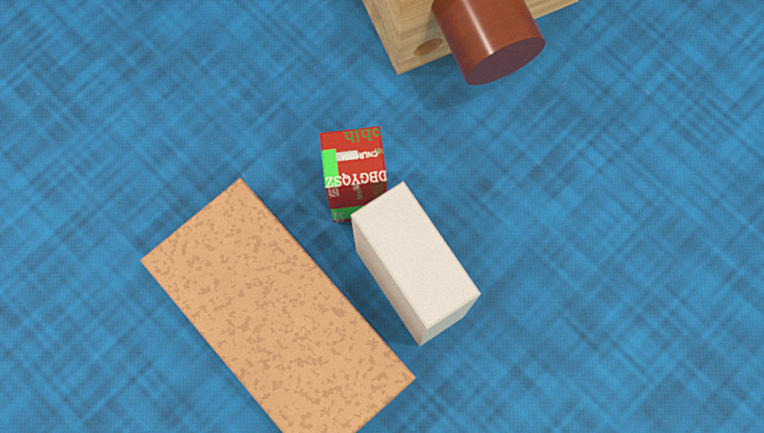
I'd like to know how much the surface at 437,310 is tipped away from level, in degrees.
0
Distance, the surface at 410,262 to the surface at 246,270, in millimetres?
72
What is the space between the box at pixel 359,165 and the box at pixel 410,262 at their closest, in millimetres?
5
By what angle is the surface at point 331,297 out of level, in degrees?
0
